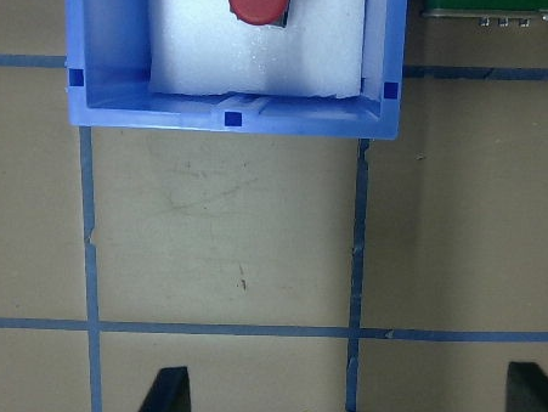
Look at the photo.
Query: For the log: distance between the spot at pixel (338, 15) and the spot at pixel (176, 346), in metres? Just the number.
Result: 0.326
Query: For the log: distance between the spot at pixel (459, 35) and the spot at pixel (465, 353), in metres? Just the number.
Result: 0.285
Query: For the log: distance between the spot at pixel (527, 391) and the spot at pixel (474, 30), in metres? Just the number.
Result: 0.380
Query: Is the spot at pixel (459, 35) located more distant from the camera compared to the spot at pixel (527, 391)? Write 1 for yes and 0 for no.
Result: 1
Query: Checking: how far is the spot at pixel (176, 346) from my camera right now, in metres? Just the number.
Result: 0.529
Query: Need the camera-distance difference: the spot at pixel (34, 312) minus the spot at pixel (338, 15). I need it in metres. Just the number.
Result: 0.105
